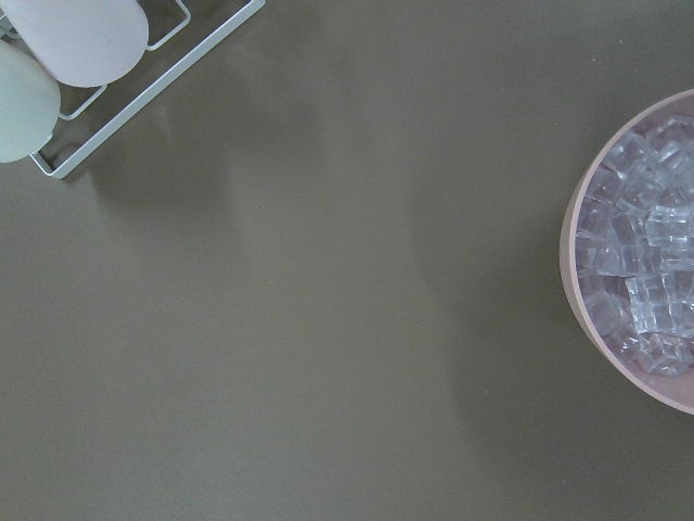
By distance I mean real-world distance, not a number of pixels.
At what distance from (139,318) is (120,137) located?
150mm

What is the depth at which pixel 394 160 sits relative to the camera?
1.325 ft

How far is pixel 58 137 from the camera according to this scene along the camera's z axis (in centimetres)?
41.7

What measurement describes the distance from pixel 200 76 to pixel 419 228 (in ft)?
0.714

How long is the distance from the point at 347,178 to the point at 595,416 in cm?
26.9

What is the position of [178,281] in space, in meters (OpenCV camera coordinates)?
(-0.138, 0.015, 0.412)

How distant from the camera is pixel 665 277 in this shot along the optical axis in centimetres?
33.9

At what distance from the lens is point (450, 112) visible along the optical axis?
0.401m

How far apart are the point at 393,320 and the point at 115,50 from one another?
0.270 meters

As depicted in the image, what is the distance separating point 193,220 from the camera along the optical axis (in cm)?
41.2

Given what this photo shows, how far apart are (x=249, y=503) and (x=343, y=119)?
31.8cm

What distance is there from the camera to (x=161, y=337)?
1.354 feet

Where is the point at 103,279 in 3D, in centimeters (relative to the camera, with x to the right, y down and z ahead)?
(-20.1, 1.3, 41.6)

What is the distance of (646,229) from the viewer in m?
0.336

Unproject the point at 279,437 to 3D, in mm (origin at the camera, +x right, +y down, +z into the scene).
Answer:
(-55, 140, 406)

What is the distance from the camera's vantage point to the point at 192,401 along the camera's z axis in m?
0.410

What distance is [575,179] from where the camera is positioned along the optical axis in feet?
1.297

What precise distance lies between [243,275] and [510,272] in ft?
0.699
